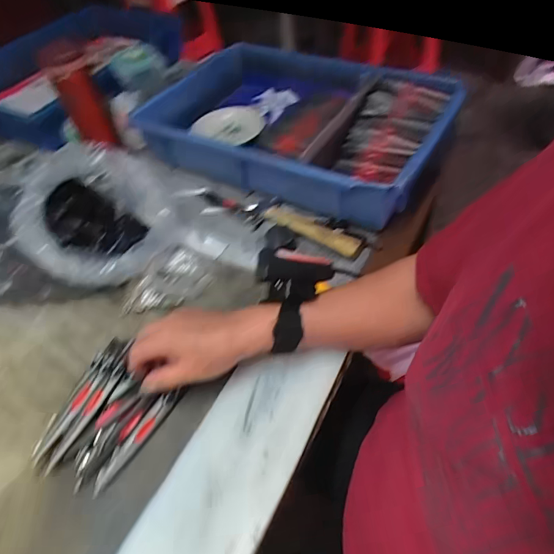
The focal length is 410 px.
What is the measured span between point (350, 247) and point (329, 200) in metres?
0.066

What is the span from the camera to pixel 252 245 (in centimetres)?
53.3

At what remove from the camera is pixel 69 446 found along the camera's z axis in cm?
37.6

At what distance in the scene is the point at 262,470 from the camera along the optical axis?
0.350 meters

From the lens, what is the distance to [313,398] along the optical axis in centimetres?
39.2

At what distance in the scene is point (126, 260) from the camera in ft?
1.544

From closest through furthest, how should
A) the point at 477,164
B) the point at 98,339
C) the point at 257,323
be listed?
the point at 257,323 < the point at 98,339 < the point at 477,164

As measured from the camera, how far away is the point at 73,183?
509mm

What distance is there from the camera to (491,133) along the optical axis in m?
1.584

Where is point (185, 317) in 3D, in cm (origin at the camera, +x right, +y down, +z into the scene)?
(-8.3, 3.7, 37.3)

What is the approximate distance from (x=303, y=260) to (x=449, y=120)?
1.025 ft

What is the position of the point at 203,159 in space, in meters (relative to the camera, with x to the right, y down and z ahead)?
(-0.115, -0.186, 0.647)

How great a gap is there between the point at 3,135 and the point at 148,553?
0.820 metres

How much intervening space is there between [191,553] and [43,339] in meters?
0.288

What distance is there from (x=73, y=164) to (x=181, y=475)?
15.67 inches

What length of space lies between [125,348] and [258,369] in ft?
0.460

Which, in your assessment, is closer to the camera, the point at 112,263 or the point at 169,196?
the point at 112,263

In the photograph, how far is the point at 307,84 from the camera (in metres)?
0.760

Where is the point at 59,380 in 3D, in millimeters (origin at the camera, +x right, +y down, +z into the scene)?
(-233, 111, 437)

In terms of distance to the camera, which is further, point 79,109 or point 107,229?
point 79,109

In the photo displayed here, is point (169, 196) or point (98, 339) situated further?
point (169, 196)

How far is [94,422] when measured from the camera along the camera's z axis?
1.267 feet

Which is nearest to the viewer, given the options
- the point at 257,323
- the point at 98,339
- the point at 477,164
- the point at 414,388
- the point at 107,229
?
the point at 414,388
